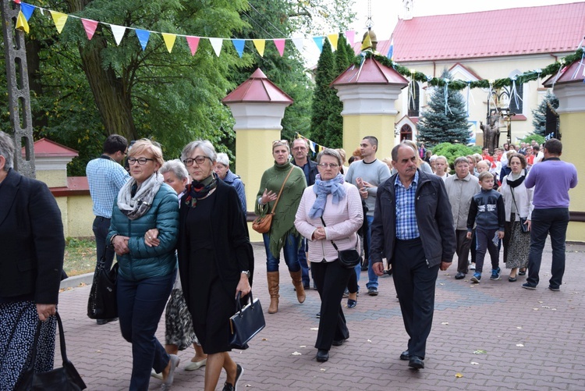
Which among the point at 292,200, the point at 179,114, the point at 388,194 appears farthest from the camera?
the point at 179,114

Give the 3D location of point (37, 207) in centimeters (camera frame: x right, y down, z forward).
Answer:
(-154, 8, 409)

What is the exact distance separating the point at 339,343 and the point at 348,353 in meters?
0.26

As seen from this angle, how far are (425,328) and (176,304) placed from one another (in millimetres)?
2043

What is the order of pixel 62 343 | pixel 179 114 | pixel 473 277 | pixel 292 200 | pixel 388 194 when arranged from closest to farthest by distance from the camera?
pixel 62 343
pixel 388 194
pixel 292 200
pixel 473 277
pixel 179 114

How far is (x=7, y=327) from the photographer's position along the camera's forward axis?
13.5ft

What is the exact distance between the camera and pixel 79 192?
13867mm

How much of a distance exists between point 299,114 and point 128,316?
109 ft

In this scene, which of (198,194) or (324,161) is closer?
(198,194)

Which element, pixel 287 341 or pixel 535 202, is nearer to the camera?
pixel 287 341

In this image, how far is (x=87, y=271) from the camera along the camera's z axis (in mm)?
10539

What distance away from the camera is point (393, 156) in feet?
19.0

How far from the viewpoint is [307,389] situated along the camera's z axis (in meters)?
5.16

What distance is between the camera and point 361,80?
1279 centimetres

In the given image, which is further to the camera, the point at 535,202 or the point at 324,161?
the point at 535,202

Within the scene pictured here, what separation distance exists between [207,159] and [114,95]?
1215cm

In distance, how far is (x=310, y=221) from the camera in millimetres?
6203

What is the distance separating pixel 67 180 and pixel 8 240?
1016 centimetres

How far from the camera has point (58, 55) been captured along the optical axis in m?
19.1

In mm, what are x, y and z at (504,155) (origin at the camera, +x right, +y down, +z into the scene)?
(6107, -1147, 19516)

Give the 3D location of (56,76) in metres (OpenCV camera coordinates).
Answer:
(-6.69, -3.38, 19.19)

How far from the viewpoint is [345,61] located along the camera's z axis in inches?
1060

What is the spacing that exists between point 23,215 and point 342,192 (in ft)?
9.49
